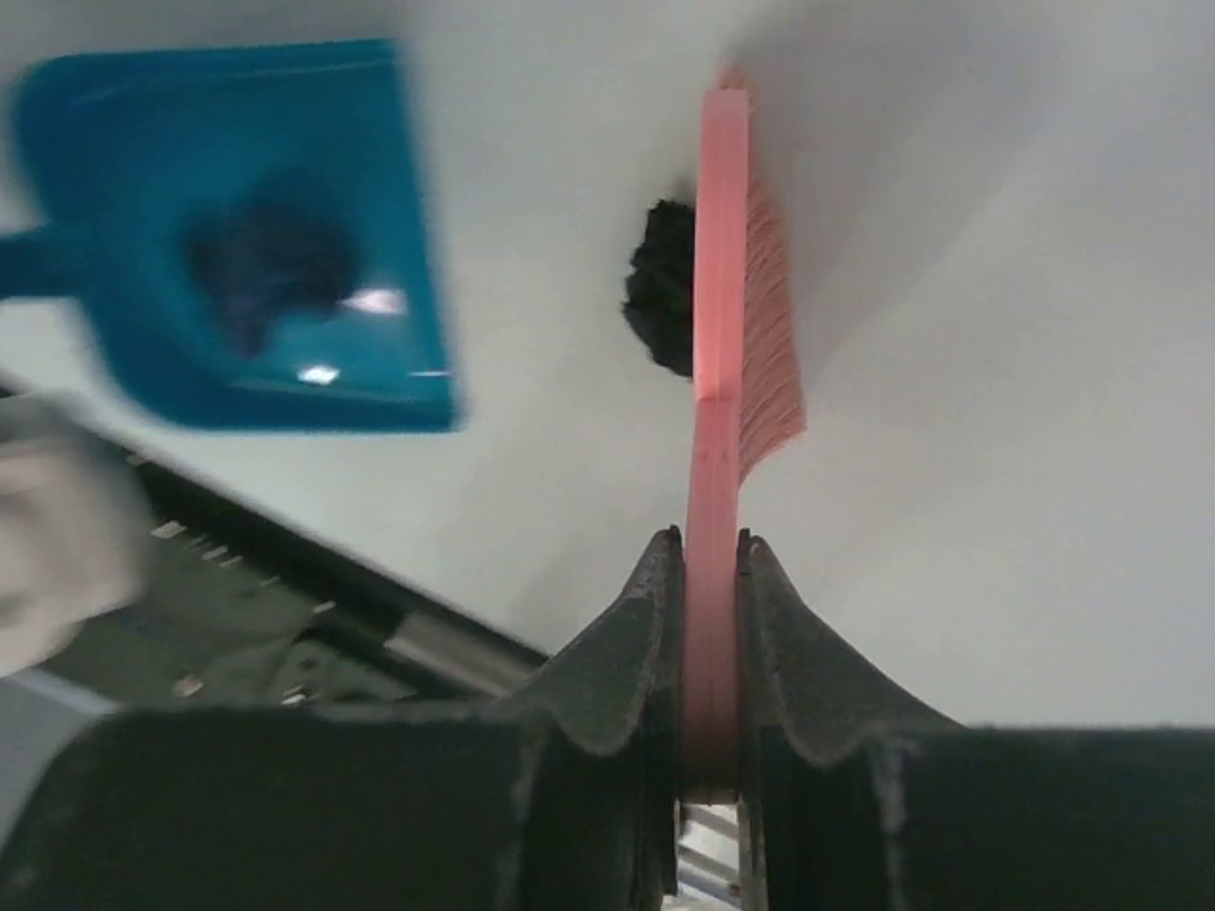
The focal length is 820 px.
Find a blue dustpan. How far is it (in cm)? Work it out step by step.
Position in the image: (219, 169)
Edge pixels: (183, 52), (183, 424)
Size in the image = 424 - 52 = 372 px
Physical size ≈ 12.7 cm
Depth = focal length · physical size / size in the image = 820 · 12.7 / 372 = 28.0 cm
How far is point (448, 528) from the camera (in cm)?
32.4
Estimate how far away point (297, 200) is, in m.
0.261
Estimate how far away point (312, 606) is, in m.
0.346
